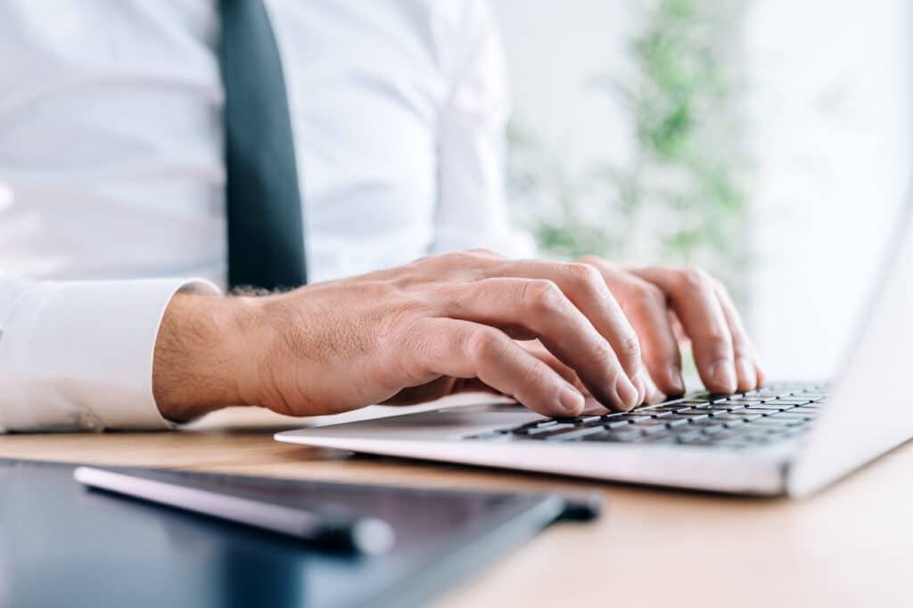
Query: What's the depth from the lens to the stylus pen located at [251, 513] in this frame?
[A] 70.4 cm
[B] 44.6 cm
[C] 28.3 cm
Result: [B] 44.6 cm
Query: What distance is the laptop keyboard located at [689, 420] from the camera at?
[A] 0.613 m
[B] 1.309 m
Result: [A] 0.613 m
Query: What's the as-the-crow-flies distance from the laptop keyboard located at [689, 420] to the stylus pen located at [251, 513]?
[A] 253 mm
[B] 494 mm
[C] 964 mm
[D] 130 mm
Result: [A] 253 mm
